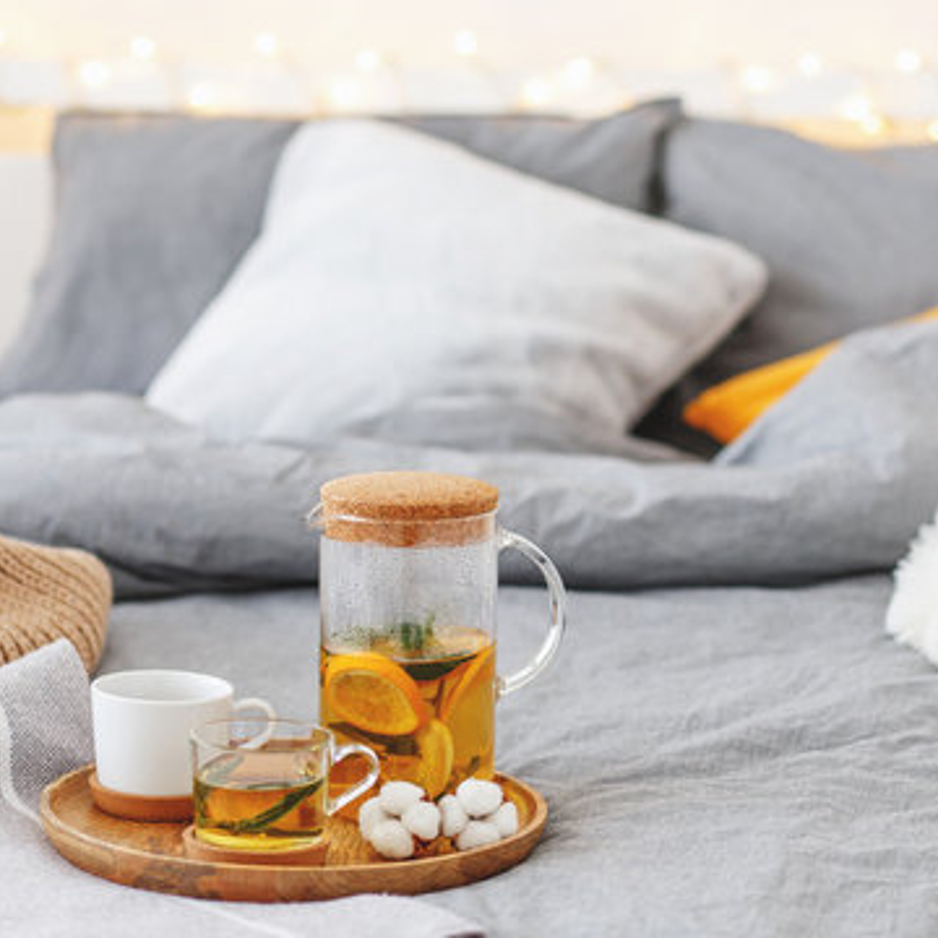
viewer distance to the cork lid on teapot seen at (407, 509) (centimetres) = 156.2
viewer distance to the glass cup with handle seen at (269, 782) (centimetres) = 146.9
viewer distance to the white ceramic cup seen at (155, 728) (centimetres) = 154.2
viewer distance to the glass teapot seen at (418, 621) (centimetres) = 156.9
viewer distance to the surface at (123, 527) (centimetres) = 215.0
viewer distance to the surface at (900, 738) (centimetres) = 176.4
